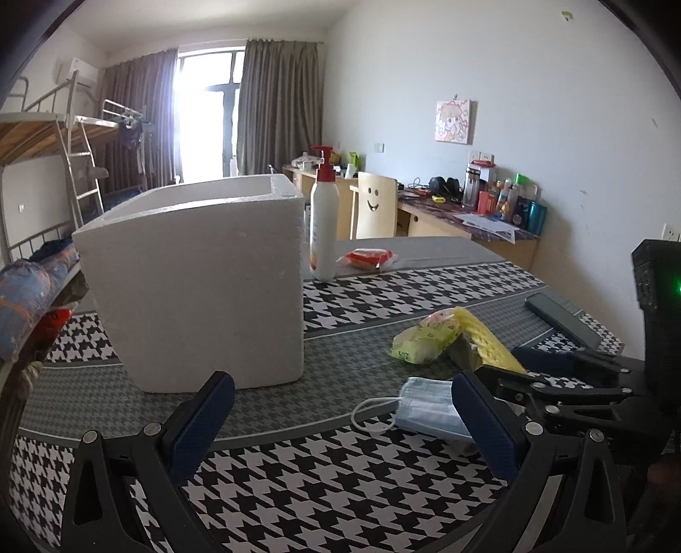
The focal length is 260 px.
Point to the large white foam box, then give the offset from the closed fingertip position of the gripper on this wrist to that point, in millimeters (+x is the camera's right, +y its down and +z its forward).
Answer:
(204, 289), offset (-90, -39, 25)

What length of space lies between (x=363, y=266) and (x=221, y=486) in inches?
14.66

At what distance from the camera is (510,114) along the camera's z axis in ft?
2.935

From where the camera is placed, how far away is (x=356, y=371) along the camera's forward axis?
24.5 cm

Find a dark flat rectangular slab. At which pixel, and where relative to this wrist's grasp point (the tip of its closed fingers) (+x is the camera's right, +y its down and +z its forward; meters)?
[562,319], offset (0.362, 0.004, 0.187)

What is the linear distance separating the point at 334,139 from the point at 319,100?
0.830 m

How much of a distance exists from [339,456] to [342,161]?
3.111 m

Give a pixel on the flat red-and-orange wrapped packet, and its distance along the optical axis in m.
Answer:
(368, 258), 0.432 m

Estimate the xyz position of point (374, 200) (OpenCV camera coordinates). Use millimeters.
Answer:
(157, -467, 1208)

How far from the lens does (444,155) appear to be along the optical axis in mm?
1421

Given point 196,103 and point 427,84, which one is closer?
point 427,84

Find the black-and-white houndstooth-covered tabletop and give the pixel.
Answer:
(341,489)

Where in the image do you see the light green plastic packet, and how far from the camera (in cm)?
(422,340), 24.3 cm

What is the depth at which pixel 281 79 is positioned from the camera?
102.33 inches

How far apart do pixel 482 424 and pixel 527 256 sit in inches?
48.46

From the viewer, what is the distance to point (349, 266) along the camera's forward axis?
1.475ft

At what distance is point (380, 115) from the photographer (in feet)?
6.313

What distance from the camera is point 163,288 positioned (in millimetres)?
144

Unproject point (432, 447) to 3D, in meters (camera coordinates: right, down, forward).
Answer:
(0.071, 0.120, 0.174)

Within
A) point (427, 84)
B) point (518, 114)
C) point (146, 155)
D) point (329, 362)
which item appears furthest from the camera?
point (146, 155)

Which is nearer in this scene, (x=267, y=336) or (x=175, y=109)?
(x=267, y=336)

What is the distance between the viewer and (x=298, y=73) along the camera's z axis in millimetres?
2631
